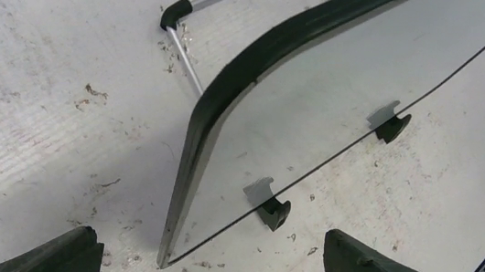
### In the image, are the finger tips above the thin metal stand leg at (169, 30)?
no

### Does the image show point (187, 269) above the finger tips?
no

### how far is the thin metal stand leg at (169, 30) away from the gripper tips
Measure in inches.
7.1 inches

